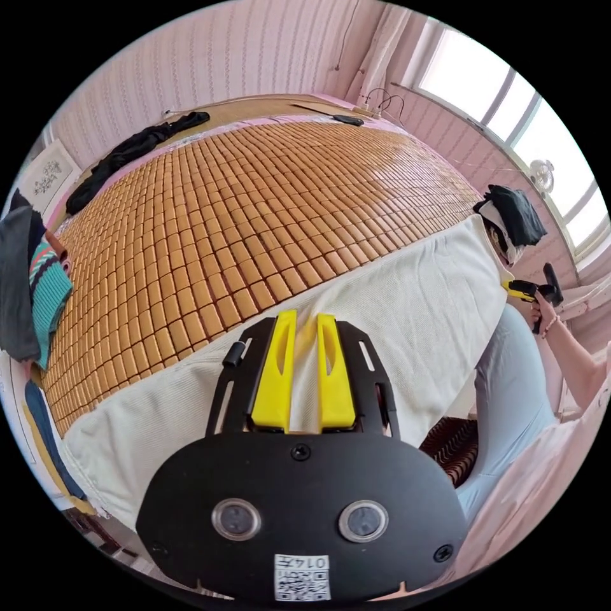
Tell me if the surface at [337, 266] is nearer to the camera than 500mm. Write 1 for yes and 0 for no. 1
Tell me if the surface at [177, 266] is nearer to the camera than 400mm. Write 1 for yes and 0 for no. 1
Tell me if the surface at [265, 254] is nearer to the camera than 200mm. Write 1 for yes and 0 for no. 0
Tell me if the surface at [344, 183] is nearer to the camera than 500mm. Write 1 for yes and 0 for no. 1
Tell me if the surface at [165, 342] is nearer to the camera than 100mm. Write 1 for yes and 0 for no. 0
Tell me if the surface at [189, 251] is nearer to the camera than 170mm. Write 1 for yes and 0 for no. 0
